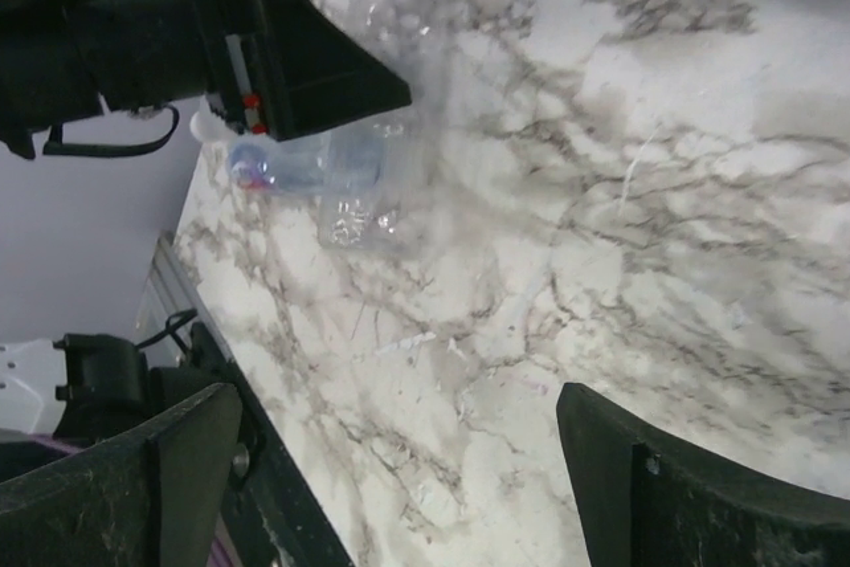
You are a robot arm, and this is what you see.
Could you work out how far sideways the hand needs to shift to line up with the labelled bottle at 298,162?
84 millimetres left.
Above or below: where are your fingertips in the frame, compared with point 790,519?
Above.
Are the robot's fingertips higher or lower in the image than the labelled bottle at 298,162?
Lower.
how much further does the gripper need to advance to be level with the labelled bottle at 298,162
296 millimetres.
